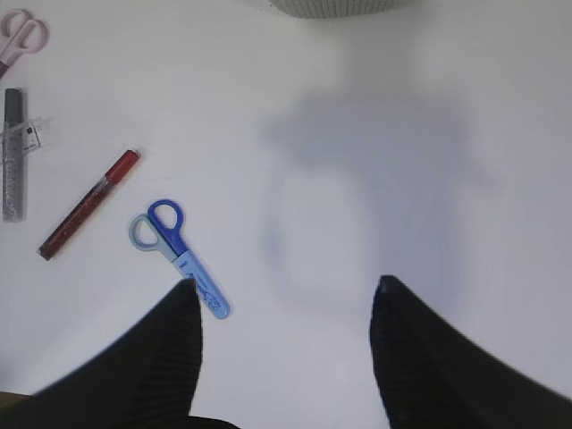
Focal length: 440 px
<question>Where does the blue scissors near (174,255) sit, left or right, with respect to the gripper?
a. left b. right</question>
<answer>a. left</answer>
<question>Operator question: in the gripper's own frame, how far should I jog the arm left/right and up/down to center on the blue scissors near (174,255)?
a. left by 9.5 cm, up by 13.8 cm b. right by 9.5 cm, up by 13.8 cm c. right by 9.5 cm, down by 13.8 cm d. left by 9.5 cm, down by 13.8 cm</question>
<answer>d. left by 9.5 cm, down by 13.8 cm</answer>
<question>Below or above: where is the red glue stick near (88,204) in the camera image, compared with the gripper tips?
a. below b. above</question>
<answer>b. above</answer>
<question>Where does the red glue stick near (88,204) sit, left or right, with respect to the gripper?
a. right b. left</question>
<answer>b. left</answer>
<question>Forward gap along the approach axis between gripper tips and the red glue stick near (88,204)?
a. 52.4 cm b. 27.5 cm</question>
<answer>b. 27.5 cm</answer>
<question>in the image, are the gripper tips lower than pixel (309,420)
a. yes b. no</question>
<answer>b. no</answer>
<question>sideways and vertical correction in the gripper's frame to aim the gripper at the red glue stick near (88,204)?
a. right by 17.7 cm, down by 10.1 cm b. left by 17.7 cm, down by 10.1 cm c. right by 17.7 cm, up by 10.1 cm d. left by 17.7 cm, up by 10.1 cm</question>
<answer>b. left by 17.7 cm, down by 10.1 cm</answer>
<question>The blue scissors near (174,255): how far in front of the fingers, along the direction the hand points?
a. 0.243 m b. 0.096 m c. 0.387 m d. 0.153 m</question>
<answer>a. 0.243 m</answer>
